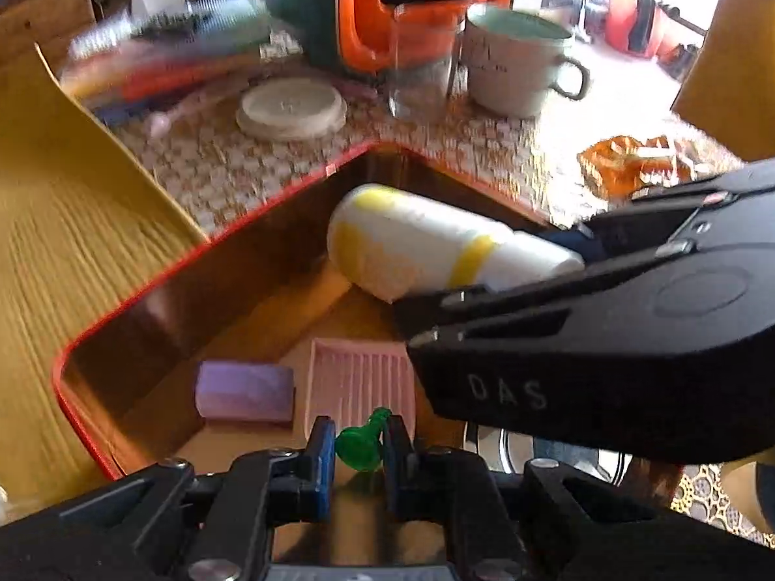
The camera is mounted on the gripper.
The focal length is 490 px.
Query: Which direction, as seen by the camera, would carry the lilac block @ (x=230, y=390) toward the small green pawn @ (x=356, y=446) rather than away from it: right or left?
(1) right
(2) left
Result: 1
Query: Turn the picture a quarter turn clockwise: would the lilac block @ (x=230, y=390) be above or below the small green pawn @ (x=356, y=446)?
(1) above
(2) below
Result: 1
